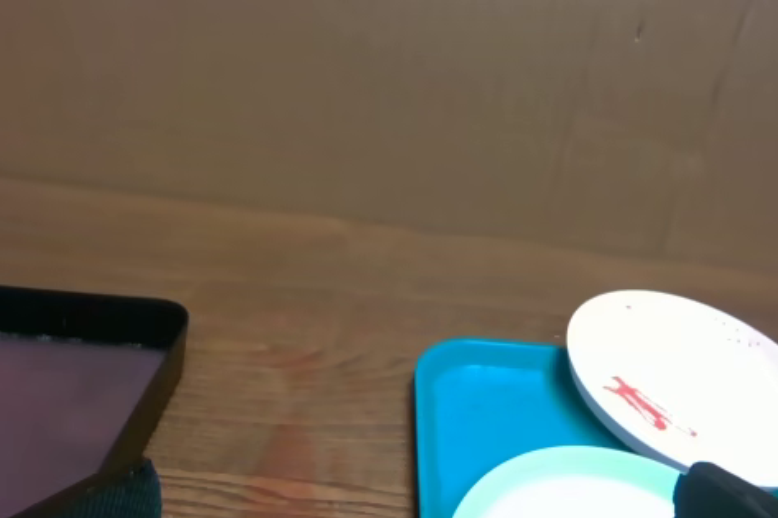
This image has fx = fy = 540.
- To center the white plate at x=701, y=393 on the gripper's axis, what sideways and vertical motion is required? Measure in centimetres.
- right 21.1 cm, down 16.8 cm
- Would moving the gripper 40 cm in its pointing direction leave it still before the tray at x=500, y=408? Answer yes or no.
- no
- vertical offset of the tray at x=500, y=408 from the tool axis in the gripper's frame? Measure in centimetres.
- down 15.4 cm
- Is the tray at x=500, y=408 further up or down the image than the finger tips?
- up
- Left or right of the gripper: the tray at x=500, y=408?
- right
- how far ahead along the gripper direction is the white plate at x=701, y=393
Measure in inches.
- about 10.1 in
